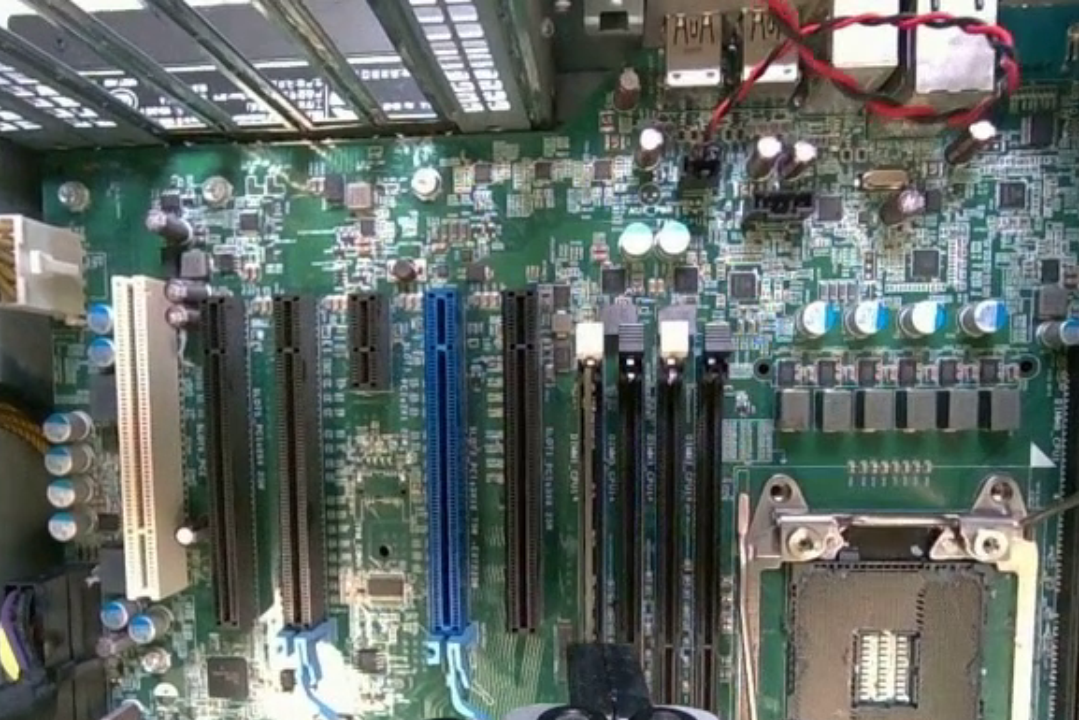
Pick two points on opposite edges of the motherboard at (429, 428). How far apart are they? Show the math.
Real span ≈ 26.6 cm
Edges: (74, 440), (1068, 407)
Span in pixels = √((1068 - 74)² + (440 - 407)²) = 995 px
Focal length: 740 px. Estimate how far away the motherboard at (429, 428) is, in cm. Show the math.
Distance = focal length · real span / span in pixels = 740 · 26.6 / 995 = 19.8 cm
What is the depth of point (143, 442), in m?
0.191
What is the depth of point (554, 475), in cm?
19.7
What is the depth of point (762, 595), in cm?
19.4
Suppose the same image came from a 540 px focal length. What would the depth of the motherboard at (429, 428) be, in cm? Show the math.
Distance = focal length · real span / span in pixels = 540 · 26.6 / 995 = 14.4 cm
